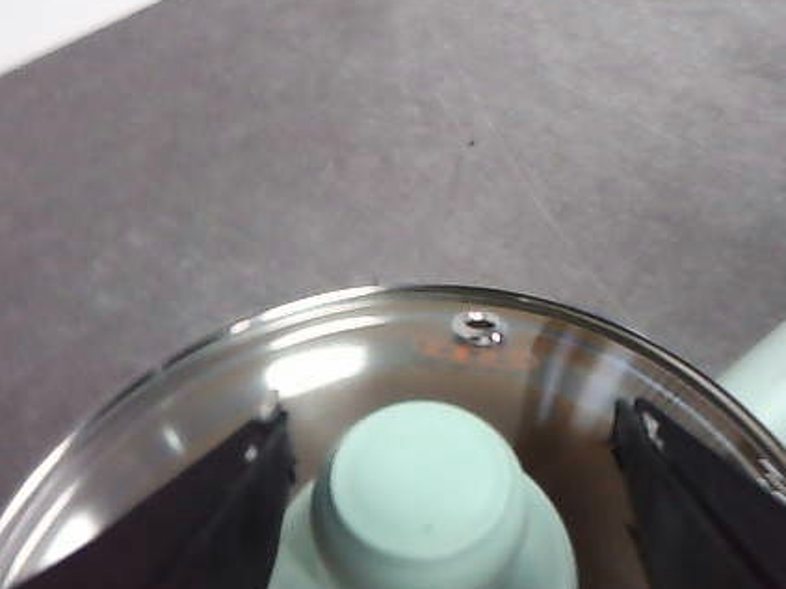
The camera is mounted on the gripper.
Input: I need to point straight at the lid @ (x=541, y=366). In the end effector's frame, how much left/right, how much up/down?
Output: 0.018 m to the right / 0.026 m down.
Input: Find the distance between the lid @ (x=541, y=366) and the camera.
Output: 0.193 m.
